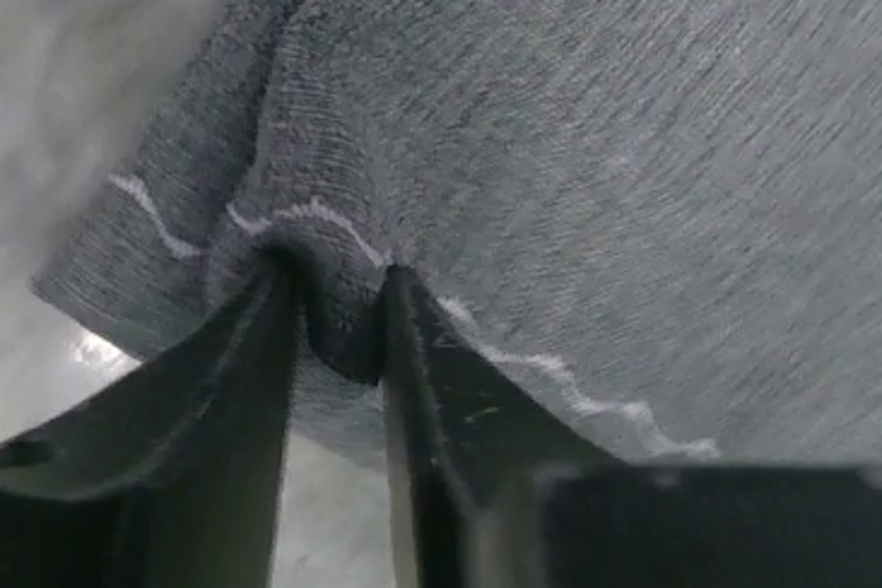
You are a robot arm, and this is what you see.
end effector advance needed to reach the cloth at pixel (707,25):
39 millimetres
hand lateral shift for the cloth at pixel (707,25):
61 millimetres right
